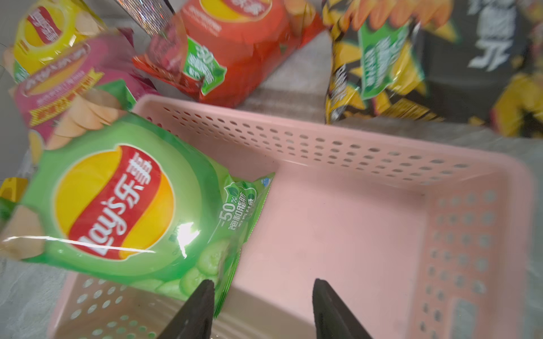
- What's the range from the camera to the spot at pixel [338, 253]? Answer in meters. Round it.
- Seen from the camera, the spot at pixel [338, 253] lies at a depth of 0.21 m.
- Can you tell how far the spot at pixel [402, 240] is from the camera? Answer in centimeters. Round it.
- The spot at pixel [402, 240] appears at a camera distance of 20 cm.
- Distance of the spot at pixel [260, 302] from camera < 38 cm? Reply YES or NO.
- YES.
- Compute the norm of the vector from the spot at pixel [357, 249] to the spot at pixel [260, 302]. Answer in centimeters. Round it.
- Measured point to point, the spot at pixel [357, 249] and the spot at pixel [260, 302] are 12 cm apart.
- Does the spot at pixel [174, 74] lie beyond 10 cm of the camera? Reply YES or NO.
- YES.
